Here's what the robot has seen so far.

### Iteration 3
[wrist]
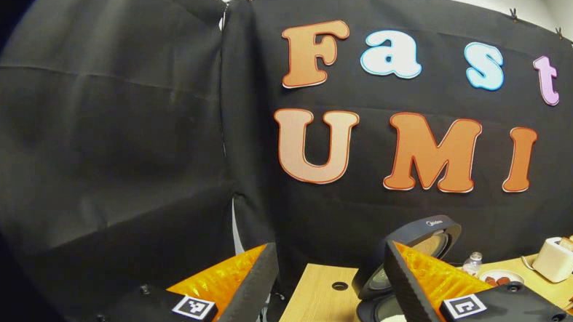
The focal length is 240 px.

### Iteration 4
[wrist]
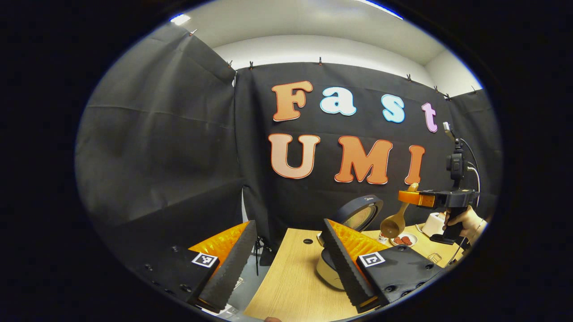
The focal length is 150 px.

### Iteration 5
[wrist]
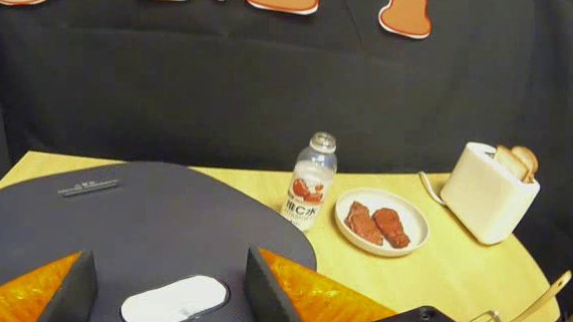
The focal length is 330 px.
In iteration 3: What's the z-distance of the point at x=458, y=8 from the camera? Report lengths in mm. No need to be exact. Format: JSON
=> {"value_mm": 573}
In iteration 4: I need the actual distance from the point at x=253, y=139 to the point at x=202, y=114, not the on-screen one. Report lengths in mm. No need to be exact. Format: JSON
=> {"value_mm": 415}
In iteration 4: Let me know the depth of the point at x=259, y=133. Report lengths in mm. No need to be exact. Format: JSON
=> {"value_mm": 950}
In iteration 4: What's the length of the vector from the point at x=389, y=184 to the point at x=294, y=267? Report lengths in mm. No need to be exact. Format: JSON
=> {"value_mm": 779}
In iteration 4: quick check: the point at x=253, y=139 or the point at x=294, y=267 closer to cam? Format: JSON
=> {"value": "point at x=294, y=267"}
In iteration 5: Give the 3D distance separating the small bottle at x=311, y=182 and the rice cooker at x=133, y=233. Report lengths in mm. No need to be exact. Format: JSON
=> {"value_mm": 323}
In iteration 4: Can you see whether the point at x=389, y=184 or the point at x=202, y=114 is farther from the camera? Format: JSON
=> {"value": "point at x=389, y=184"}
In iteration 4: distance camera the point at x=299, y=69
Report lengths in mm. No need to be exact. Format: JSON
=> {"value_mm": 812}
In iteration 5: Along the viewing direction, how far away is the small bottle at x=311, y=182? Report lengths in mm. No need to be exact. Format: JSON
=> {"value_mm": 476}
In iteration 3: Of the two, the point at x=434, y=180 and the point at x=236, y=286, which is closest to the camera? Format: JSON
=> {"value": "point at x=236, y=286"}
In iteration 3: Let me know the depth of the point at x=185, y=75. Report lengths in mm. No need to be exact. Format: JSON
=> {"value_mm": 709}
